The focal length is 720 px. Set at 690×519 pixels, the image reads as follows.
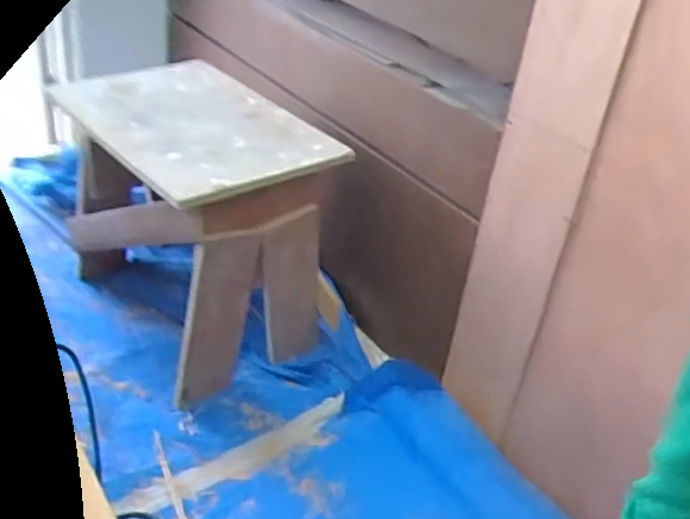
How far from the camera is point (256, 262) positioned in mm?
1472

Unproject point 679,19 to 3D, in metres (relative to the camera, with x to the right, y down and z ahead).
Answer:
(0.473, -0.338, 1.013)

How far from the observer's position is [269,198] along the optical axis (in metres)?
1.388

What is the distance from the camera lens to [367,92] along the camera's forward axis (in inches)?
61.52

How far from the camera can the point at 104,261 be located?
5.769 ft

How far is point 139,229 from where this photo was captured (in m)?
1.477

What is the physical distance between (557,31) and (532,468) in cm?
80.5

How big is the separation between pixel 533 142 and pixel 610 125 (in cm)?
12.1

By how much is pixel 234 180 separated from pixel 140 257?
663 mm

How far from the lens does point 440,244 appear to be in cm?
166.3

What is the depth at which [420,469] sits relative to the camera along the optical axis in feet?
4.646

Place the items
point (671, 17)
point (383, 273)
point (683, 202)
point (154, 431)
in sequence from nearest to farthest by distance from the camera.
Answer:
point (671, 17)
point (683, 202)
point (154, 431)
point (383, 273)

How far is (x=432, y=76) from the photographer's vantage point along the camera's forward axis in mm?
1430

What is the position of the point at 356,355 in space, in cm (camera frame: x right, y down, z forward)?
(2.6, 21.7, 162.7)

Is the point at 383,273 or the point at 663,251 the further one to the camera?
the point at 383,273

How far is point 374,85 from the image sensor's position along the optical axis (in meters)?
1.549

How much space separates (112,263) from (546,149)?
110.4 cm

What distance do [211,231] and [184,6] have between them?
982 millimetres

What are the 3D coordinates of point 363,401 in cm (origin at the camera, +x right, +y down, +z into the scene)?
(4.0, 30.5, 153.9)

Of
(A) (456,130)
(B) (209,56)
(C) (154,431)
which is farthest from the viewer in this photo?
(B) (209,56)

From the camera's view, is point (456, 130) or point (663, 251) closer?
point (663, 251)

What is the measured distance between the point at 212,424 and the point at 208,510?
200 mm

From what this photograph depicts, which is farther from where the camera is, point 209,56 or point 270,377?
point 209,56
